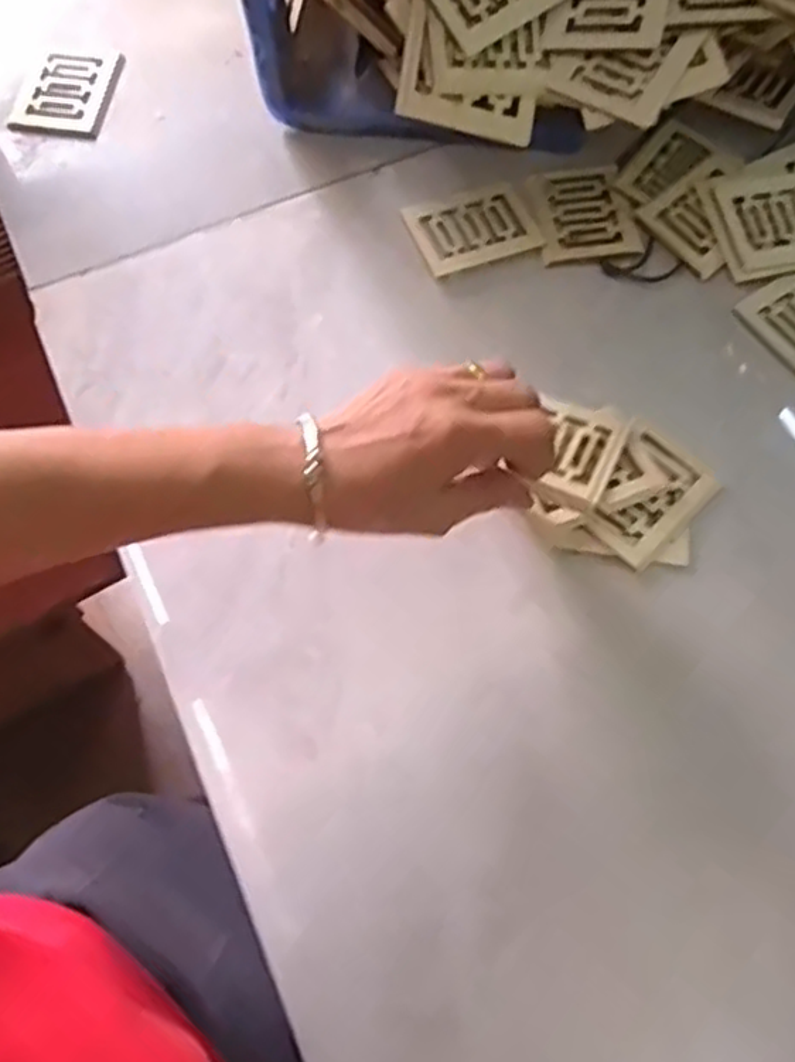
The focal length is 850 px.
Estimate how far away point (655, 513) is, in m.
0.485
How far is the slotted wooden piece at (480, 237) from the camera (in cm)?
57.1
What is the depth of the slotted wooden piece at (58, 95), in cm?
61.7
